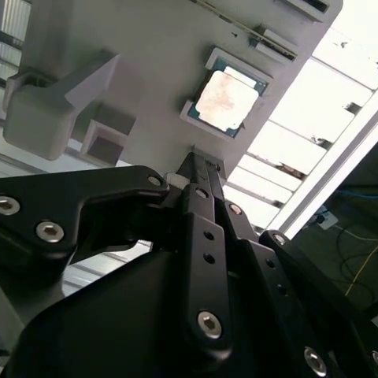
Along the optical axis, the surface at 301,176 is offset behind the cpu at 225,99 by 6.8 cm.
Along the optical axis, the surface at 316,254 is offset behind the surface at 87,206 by 139.0 cm.
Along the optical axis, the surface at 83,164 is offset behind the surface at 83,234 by 22.3 cm.
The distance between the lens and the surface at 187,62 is 26.1 cm.
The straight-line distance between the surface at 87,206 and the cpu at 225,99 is 20.0 cm.
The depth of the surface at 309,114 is 29.1 cm.
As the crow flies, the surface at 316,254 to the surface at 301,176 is 128.5 cm.
